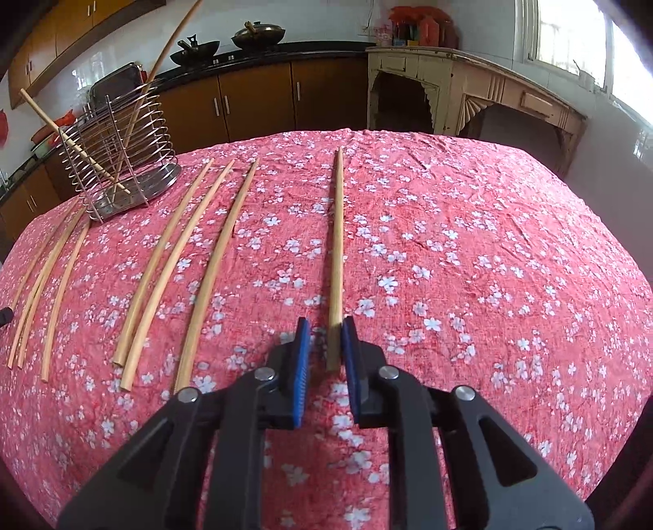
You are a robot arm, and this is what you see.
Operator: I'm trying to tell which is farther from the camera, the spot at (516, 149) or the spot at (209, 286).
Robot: the spot at (516, 149)
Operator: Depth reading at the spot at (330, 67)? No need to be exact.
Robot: around 38 inches
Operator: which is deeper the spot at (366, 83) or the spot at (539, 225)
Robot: the spot at (366, 83)
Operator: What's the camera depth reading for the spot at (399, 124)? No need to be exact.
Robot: around 37 inches
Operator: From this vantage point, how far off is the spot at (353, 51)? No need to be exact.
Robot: around 36 inches
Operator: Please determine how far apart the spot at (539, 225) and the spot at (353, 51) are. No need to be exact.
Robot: around 50 inches
